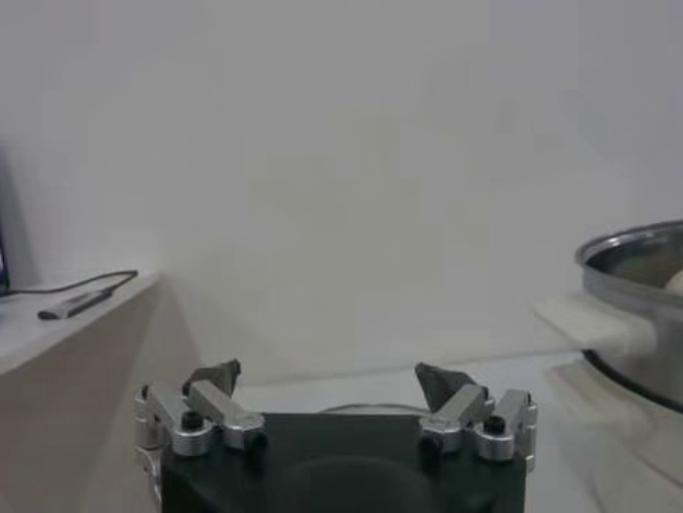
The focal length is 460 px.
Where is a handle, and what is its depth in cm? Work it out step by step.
Position in the image: (600, 328)
Opposite edges: (540, 302), (651, 350)
Size in pixels = √((651 − 540)² + (350 − 302)²) = 121 px
Physical size ≈ 8.4 cm
Distance from the camera = focal length × physical size ÷ size in pixels = 460 × 8.4 ÷ 121 = 31.9 cm
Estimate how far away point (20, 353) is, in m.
0.413
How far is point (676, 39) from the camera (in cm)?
60.2
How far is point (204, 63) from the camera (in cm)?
65.0
